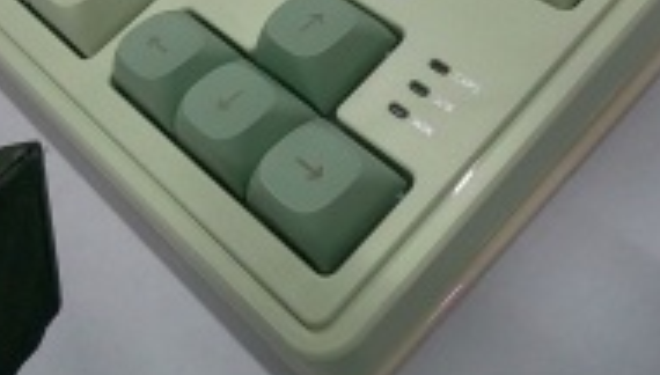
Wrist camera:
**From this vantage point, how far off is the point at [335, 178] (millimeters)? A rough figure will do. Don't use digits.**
One hundred nine millimetres.

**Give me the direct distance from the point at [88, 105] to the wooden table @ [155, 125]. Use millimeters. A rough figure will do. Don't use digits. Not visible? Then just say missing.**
missing

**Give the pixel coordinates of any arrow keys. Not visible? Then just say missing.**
[255, 116]

